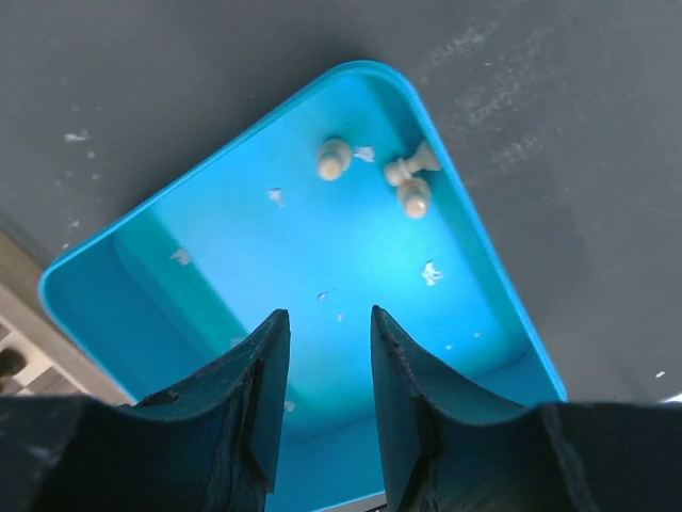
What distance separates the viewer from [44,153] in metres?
0.217

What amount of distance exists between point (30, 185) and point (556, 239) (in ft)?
0.921

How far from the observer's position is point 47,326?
0.771ft

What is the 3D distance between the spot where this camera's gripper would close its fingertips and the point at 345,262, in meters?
0.078

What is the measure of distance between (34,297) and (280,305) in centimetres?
14.1

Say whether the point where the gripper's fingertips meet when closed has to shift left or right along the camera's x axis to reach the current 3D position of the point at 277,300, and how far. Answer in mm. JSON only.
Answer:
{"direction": "left", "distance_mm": 32}

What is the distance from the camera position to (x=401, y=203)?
19.5 cm

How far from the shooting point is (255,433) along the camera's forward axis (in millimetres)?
81

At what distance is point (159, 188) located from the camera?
0.219m

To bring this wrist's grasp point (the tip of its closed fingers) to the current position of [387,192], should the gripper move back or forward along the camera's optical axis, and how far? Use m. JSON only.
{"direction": "forward", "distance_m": 0.057}

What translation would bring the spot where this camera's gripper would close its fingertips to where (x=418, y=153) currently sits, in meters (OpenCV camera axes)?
(0.038, -0.068, 0.037)

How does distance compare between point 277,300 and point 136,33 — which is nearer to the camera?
point 136,33

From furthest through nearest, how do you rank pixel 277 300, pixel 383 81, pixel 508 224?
pixel 277 300 > pixel 508 224 > pixel 383 81

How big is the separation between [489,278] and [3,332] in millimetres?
277

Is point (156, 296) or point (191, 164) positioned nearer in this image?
point (191, 164)

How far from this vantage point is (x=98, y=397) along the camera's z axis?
0.832ft

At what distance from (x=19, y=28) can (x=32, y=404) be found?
234 mm

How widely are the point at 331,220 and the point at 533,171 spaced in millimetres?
100

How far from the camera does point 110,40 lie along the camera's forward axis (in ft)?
0.624

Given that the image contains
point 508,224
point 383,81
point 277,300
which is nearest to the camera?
point 383,81

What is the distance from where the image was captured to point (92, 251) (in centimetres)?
21.6

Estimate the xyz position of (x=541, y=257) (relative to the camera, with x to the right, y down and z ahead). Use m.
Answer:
(0.104, -0.001, 0.214)

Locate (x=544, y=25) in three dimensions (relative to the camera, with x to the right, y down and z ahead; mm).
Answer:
(84, -97, 171)

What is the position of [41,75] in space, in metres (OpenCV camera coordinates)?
(-0.145, -0.089, 0.200)

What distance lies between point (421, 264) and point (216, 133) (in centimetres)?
12.2

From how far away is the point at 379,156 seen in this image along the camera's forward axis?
19.9 cm

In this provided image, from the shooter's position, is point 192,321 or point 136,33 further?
point 192,321
